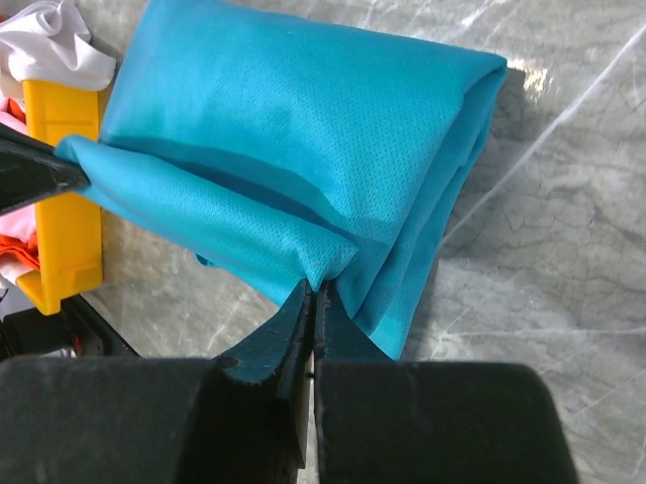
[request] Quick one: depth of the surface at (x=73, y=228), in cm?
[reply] about 39.2 cm
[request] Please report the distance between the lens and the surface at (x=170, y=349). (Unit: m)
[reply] about 0.388 m
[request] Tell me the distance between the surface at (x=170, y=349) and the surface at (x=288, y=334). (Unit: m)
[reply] about 0.341 m
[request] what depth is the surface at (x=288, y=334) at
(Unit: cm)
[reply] about 9.2 cm
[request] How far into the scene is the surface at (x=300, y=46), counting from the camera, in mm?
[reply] about 161 mm
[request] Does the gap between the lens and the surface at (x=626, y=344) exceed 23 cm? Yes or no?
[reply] no
